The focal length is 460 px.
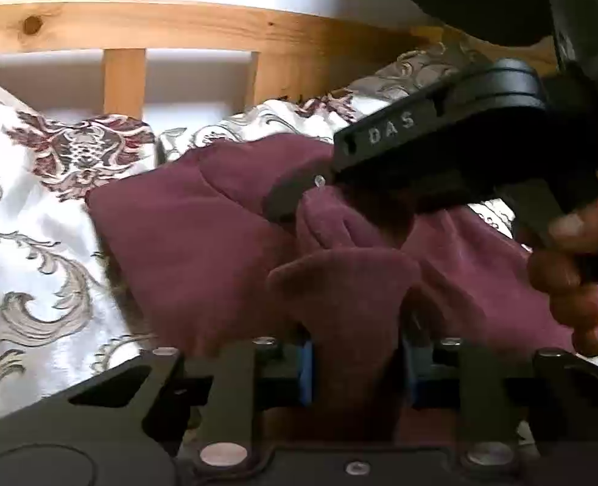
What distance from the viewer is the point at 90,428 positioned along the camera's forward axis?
0.068m

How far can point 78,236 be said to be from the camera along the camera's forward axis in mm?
307

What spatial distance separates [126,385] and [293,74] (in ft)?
1.765

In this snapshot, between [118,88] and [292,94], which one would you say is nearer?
[118,88]

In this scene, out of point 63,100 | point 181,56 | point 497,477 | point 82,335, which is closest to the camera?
point 497,477

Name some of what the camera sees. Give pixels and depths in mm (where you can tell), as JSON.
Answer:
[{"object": "wooden bed rail", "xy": [140, 28], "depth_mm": 426}, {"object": "small maroon garment", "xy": [195, 245]}]

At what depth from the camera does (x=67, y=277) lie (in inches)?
10.60

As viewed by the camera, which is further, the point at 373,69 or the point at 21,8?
the point at 373,69

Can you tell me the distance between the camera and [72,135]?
1.287 ft

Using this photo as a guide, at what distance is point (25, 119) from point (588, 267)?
17.60 inches

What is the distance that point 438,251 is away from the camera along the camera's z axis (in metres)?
0.324

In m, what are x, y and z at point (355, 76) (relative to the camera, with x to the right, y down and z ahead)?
(0.079, -0.241, 0.627)

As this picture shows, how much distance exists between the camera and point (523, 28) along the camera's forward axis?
435 mm

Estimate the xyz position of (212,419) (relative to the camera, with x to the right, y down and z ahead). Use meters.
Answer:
(-0.016, 0.030, 0.074)

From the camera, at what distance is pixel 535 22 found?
16.70 inches

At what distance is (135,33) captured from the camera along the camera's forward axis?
424mm

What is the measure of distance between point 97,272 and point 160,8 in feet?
1.002

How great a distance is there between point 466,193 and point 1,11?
440mm
